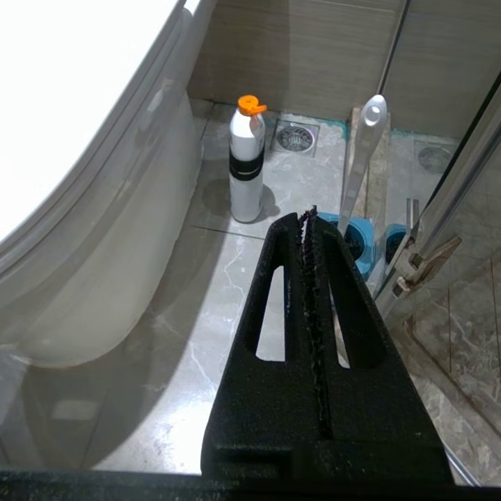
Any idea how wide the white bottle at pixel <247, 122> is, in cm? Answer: 5.1 centimetres
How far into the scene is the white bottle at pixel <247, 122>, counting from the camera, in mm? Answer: 630 millimetres
